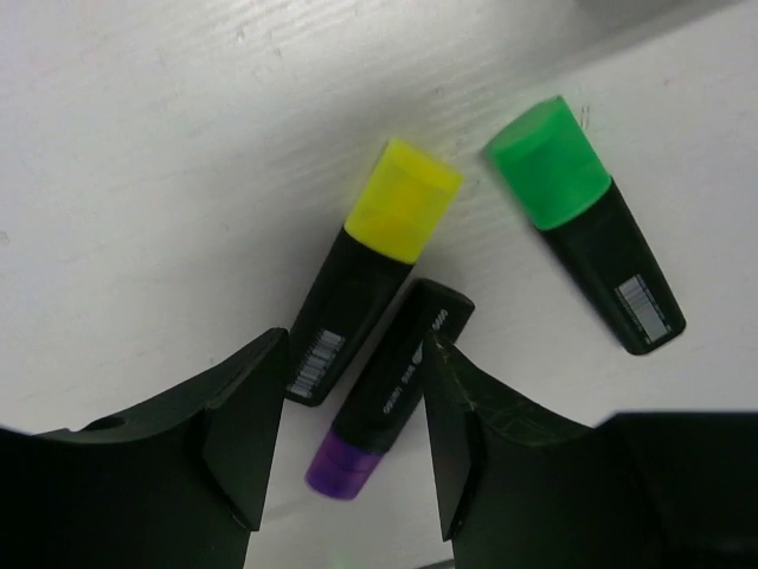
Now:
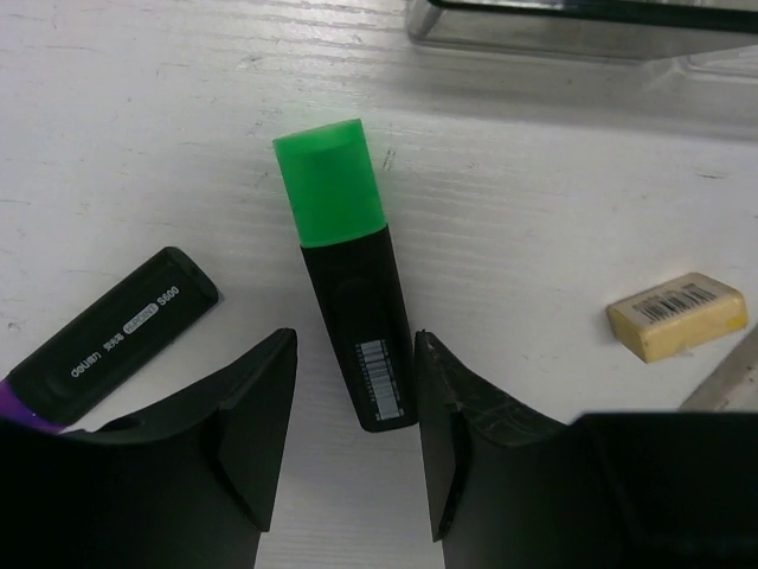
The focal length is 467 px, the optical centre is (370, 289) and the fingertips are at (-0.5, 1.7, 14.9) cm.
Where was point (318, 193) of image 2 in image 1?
[547, 181]
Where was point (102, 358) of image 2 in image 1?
[402, 391]
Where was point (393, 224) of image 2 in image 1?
[616, 176]
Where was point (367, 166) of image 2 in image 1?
[580, 135]
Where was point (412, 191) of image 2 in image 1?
[618, 137]
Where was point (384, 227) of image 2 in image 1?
[610, 183]
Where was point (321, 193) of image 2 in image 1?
[550, 180]
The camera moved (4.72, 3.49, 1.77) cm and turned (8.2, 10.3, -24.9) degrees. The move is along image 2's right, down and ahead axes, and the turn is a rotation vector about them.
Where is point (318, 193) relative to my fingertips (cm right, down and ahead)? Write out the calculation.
Same point in image 1: (547, 181)
Lens distortion: small
Corrected for the turn = (547, 181) rotated by (-8.2, -10.3, 24.9) degrees = (470, 313)
Parallax in x = 470 - 318 = 152 px
Pixels from centre = 470 - 370 = 100 px
Depth = (focal length * move right - pixels from centre * move ahead) / parallax = (467 * 4.72 - 100 * 1.77) / 152 = (2204.24 - 177) / 152 = 2027.24 / 152 = 13.3 cm
Right of the camera = (x - centre x) * depth / focal length = (318 - 370) * 13.3 / 467 = -1.5 cm
Down from the camera = (y - centre y) * depth / focal length = (193 - 289) * 13.3 / 467 = -2.7 cm
Offset = (right, down, depth) - fingertips = (-1.5, -2.7, 13.3) - (-0.5, 1.7, 14.9) = (-1.0, -4.4, -1.6) cm
Between the fingers? no
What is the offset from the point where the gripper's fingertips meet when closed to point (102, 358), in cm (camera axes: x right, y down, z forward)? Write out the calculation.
Same point in image 1: (402, 391)
Lens distortion: small
Corrected for the turn = (402, 391) rotated by (-8.2, -10.3, 24.9) degrees = (256, 449)
Parallax in x = 256 - 102 = 154 px
Pixels from centre = 256 - 370 = -114 px
Depth = (focal length * move right - pixels from centre * move ahead) / parallax = (467 * 4.72 - (-114) * 1.77) / 154 = (2204.24 - (-201.78)) / 154 = 2406.02 / 154 = 15.6 cm
Right of the camera = (x - centre x) * depth / focal length = (102 - 370) * 15.6 / 467 = -9.0 cm
Down from the camera = (y - centre y) * depth / focal length = (358 - 289) * 15.6 / 467 = 2.3 cm
Offset = (right, down, depth) - fingertips = (-9.0, 2.3, 15.6) - (-0.5, 1.7, 14.9) = (-8.5, 0.6, 0.7) cm
Between the fingers? no
